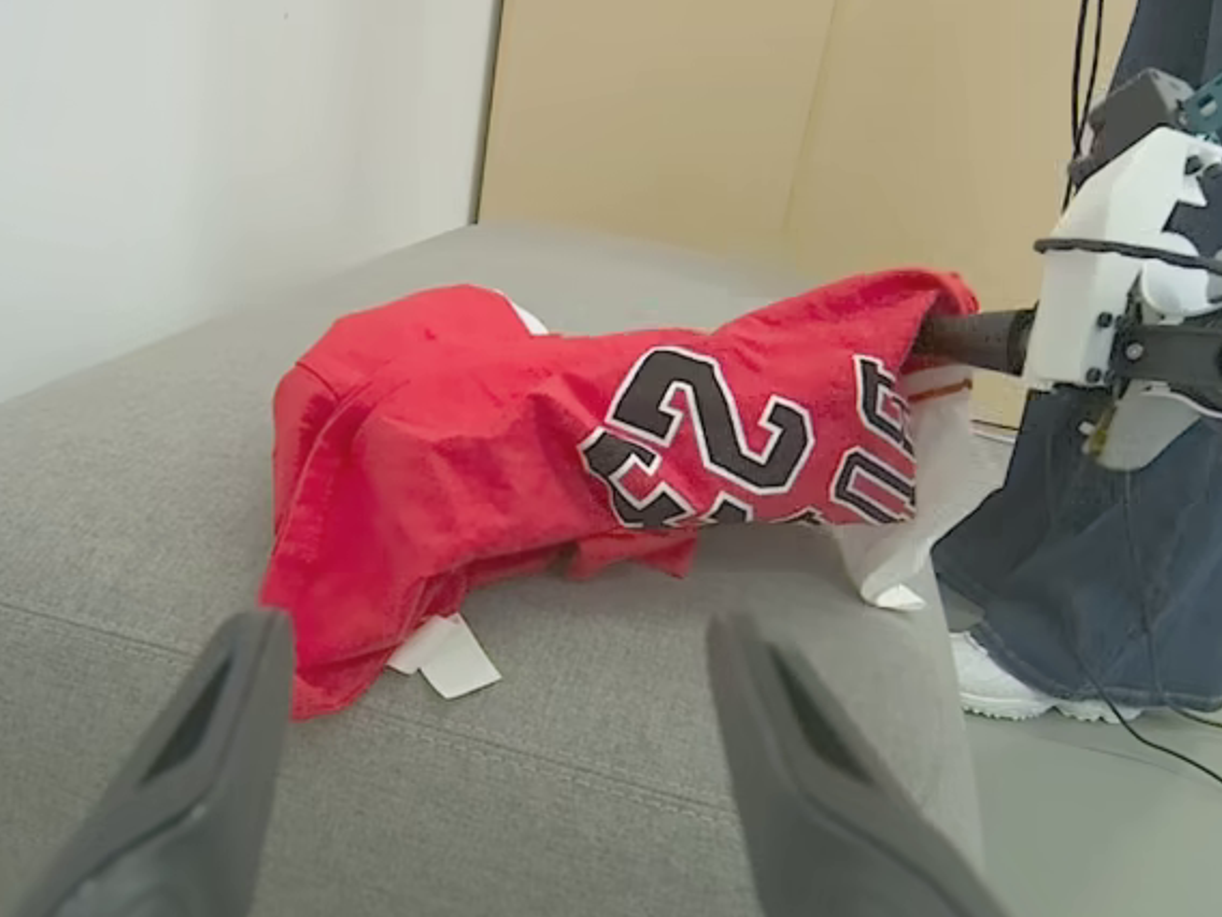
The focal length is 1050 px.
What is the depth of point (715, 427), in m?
0.42
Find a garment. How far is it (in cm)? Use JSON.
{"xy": [495, 453], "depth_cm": 39.5}
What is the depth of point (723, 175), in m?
1.98
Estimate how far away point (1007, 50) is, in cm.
179.0
